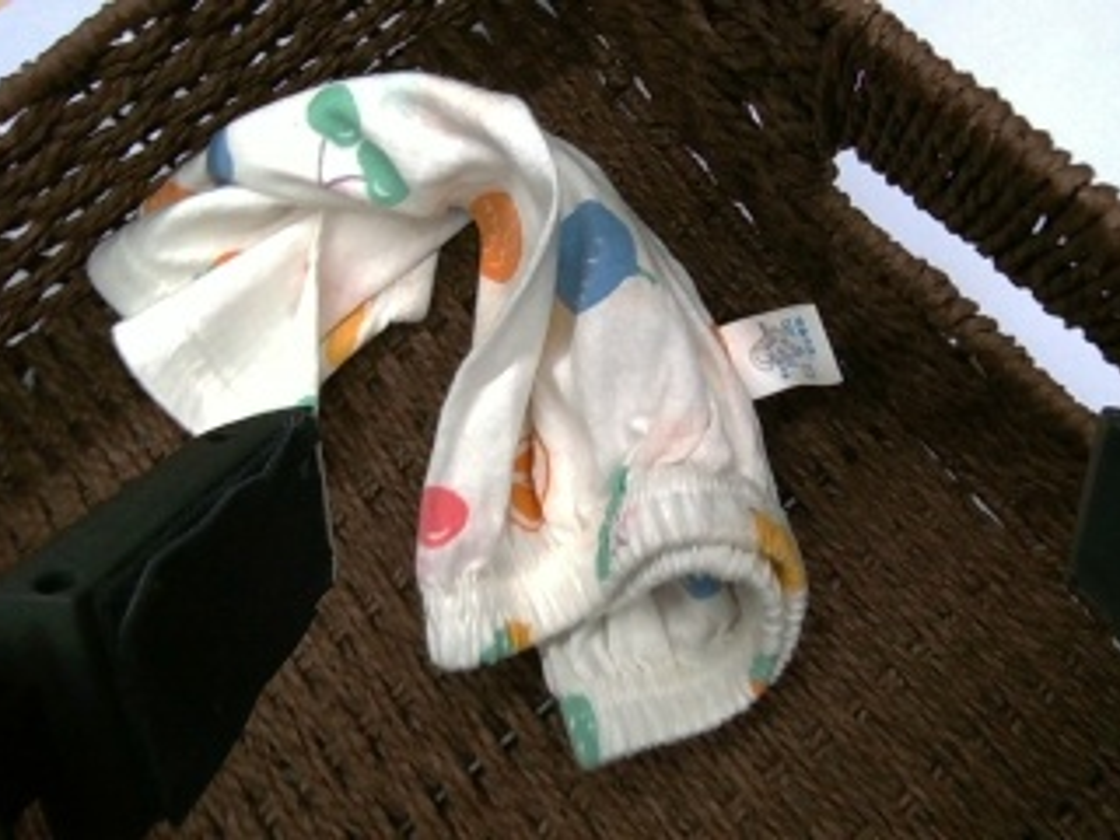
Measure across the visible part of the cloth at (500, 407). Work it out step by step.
Physical size ≈ 18.7 cm
Opposite edges: (223, 131), (773, 680)
Apparent size = √((773 - 223)² + (680 - 131)²) = 777 px
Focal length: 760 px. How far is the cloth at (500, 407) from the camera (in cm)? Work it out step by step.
Distance = focal length × physical size / apparent size = 760 × 18.7 / 777 = 18.3 cm
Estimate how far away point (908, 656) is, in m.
0.193
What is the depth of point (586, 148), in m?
0.229
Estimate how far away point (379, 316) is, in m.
0.213
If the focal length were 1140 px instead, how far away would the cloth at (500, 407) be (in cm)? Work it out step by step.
Distance = focal length × physical size / apparent size = 1140 × 18.7 / 777 = 27.4 cm
